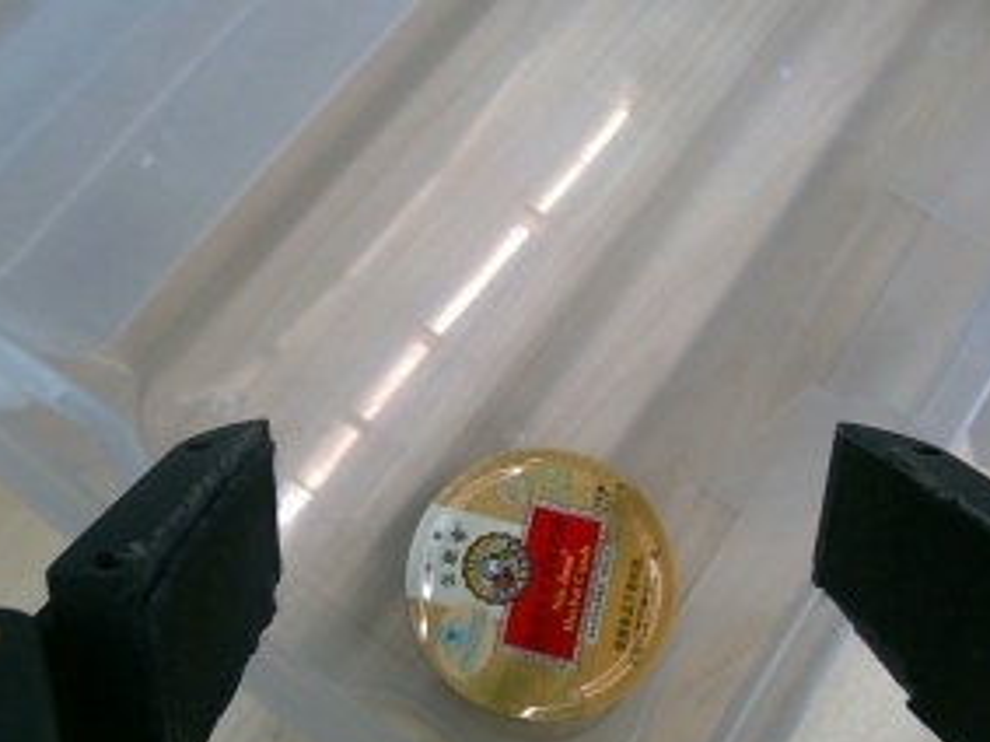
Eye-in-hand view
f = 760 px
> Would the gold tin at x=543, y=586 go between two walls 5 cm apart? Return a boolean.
false
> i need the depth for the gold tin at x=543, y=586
It's about 20 cm away.
